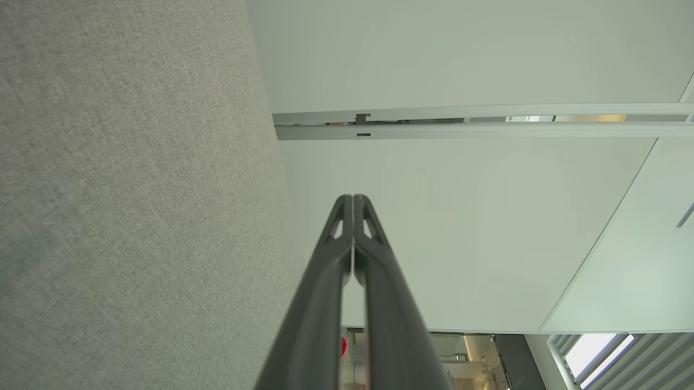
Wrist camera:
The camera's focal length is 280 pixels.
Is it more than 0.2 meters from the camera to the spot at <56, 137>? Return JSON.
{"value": false}
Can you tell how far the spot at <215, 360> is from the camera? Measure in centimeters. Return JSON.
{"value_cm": 23.1}
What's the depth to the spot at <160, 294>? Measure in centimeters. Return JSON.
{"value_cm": 17.6}
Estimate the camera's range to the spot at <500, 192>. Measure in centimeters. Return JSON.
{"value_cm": 74.9}
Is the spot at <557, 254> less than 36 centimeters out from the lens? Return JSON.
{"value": false}
